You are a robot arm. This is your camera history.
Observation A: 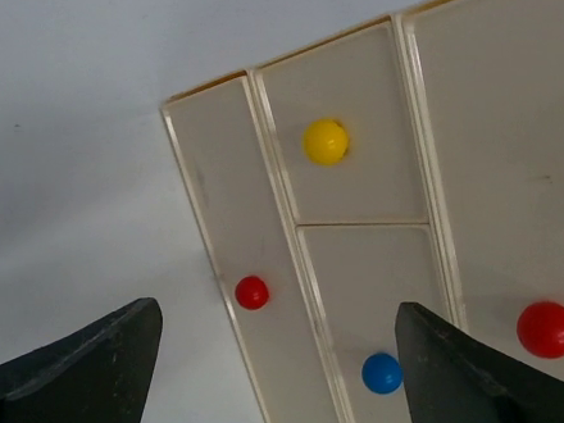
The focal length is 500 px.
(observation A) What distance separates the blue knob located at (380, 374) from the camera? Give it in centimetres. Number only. 22.7
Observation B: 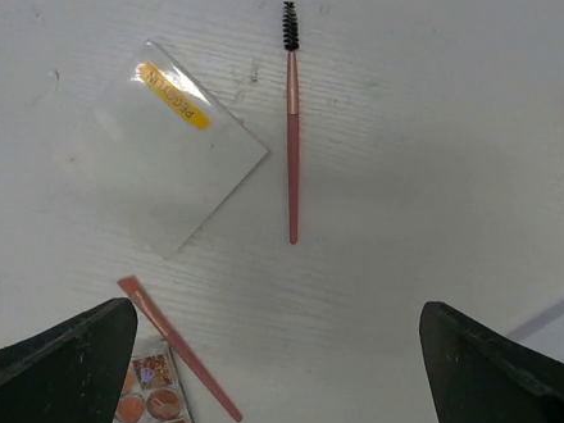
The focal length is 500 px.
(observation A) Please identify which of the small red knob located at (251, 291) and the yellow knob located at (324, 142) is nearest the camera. yellow knob
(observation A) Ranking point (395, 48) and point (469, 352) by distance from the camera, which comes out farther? point (395, 48)
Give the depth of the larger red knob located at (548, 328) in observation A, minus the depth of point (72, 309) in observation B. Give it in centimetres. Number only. -10.4
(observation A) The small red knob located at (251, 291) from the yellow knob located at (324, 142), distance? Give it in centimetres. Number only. 10.8
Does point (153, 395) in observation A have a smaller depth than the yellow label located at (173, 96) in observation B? no
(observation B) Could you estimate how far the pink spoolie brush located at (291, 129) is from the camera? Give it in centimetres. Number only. 25.4
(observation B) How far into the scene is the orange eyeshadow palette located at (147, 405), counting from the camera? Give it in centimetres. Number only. 27.2
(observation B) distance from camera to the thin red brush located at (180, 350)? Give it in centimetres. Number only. 27.0
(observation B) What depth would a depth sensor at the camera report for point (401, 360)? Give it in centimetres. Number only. 27.6
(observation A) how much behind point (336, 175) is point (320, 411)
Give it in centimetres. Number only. 6.4
